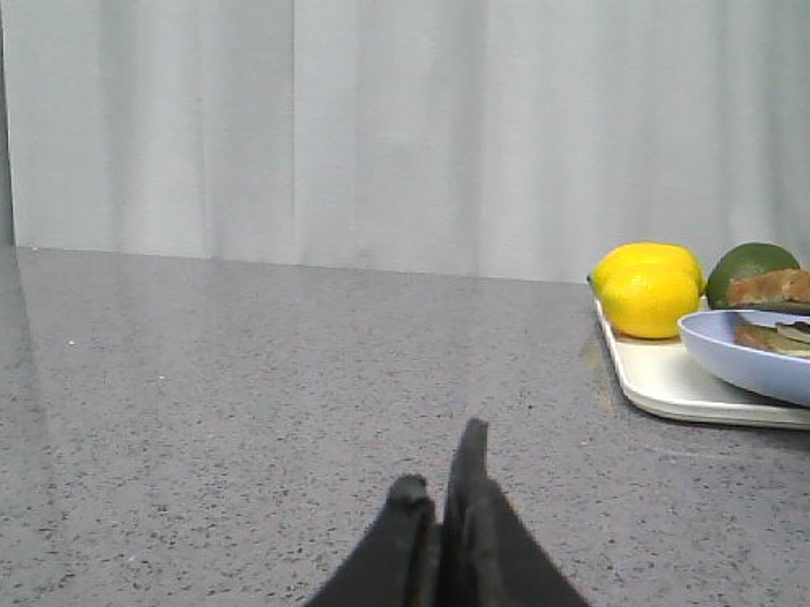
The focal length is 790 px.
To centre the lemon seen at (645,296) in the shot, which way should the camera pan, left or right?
right

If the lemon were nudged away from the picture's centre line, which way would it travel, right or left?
right

